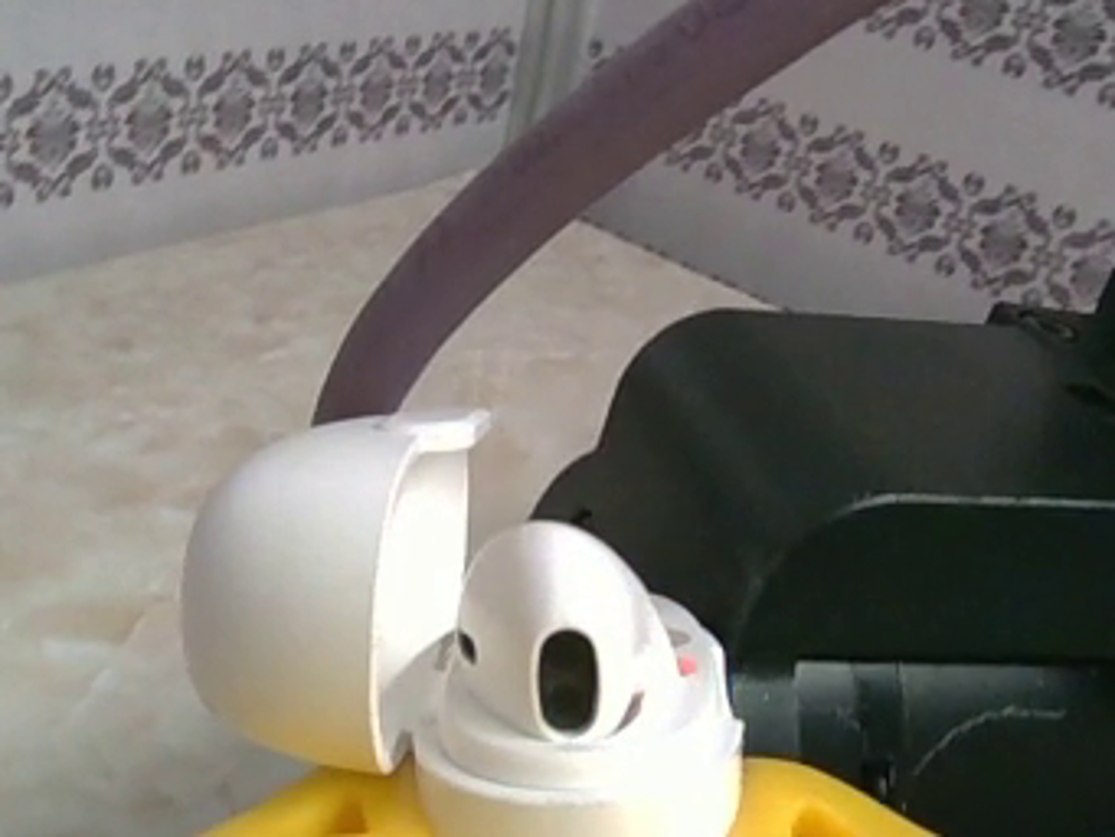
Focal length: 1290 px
Input: Which direction must the lid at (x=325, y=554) be moved, horizontally, to be centred in the photograph?
A: right B: left
Output: A
Input: So in this shot, is the lid right or left of the white earbud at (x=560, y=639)?
A: left B: right
Output: A
